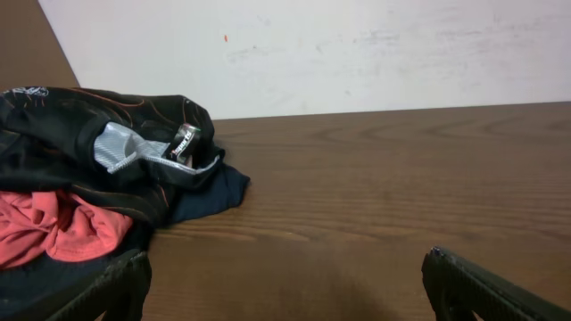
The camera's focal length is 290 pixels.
If the black fabric @ (54, 119) must leave the photo by the nearest side, which way does it travel, left or right?
Left.
If a pan meant to centre the black fabric @ (54, 119) went the right way but far too far, which edge of the view would the black fabric @ (54, 119) drift toward, right or left?
Right.
